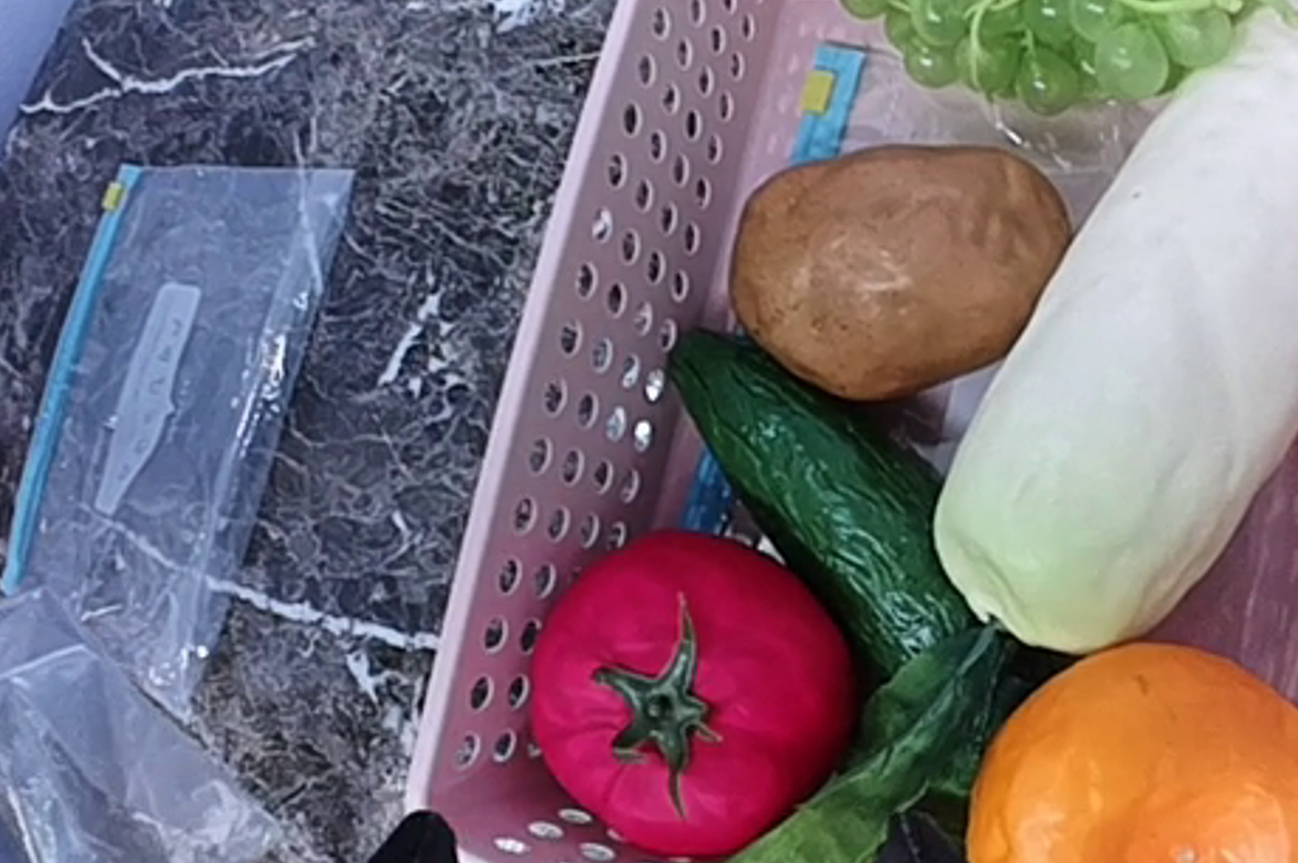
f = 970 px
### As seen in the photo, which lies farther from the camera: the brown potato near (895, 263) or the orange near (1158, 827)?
the brown potato

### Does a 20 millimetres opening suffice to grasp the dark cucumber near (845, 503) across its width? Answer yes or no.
no

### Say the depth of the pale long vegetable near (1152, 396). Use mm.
170 millimetres

